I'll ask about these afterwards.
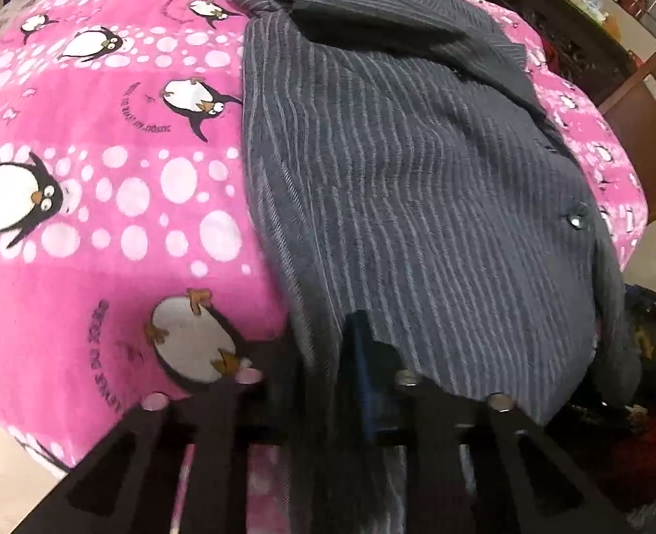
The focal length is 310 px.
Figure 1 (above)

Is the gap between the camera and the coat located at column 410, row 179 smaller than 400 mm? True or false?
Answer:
true
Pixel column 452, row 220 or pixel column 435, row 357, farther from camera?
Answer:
pixel column 452, row 220
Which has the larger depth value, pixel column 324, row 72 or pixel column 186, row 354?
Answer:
pixel column 324, row 72
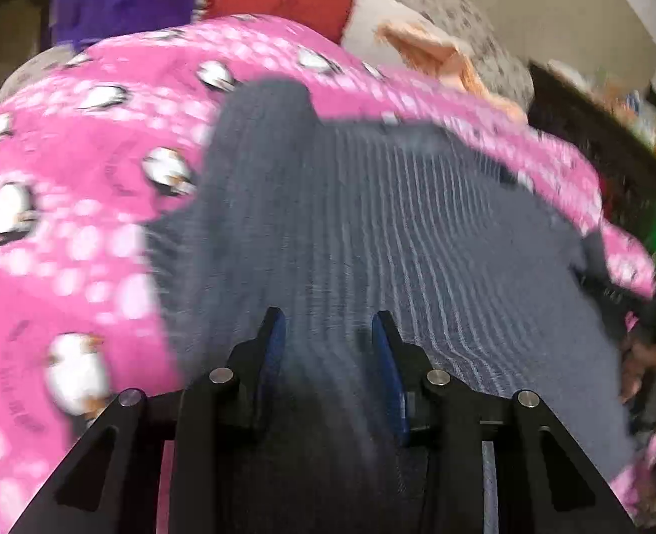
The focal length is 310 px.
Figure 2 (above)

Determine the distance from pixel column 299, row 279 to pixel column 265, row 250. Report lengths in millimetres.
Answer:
about 23 mm
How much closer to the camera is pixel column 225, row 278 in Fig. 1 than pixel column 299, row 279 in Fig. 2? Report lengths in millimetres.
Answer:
26 mm
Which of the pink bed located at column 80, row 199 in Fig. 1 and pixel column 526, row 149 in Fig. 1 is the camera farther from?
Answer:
pixel column 526, row 149 in Fig. 1
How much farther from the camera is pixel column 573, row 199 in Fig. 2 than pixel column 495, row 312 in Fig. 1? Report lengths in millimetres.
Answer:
233 mm
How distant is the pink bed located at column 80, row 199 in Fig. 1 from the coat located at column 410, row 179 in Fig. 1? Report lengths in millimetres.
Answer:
about 170 mm
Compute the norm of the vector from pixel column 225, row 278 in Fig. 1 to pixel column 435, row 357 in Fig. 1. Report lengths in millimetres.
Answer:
about 102 mm
